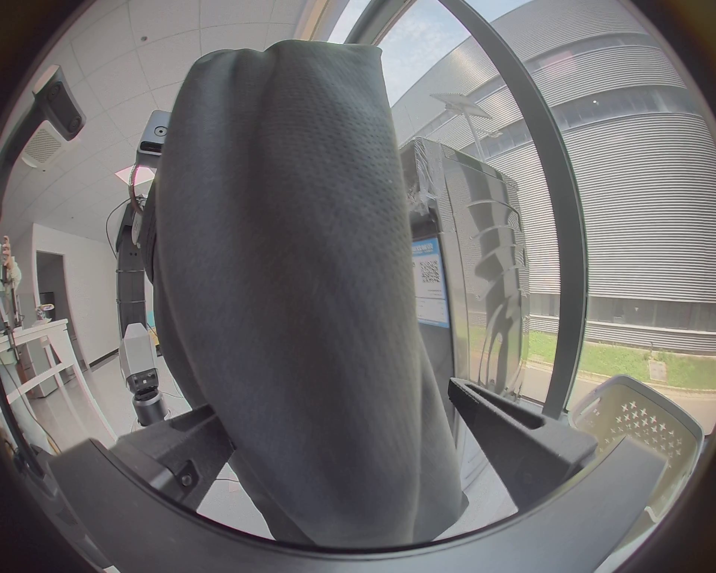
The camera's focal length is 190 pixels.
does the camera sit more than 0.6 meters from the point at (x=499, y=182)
no
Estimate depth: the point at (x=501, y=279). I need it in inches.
Maybe 11.2 inches.
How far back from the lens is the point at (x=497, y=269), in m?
About 0.274 meters.
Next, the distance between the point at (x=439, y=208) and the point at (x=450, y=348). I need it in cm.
Roughly 17.1 centimeters in a straight line.
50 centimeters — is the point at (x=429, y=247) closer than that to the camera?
yes
